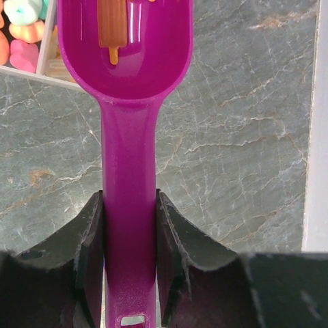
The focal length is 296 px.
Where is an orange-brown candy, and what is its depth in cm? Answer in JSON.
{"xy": [111, 24], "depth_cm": 12.9}
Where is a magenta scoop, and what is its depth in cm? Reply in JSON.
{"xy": [126, 48], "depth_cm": 13.3}
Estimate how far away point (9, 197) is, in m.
0.232
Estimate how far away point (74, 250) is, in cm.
7.8
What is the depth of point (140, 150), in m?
0.123
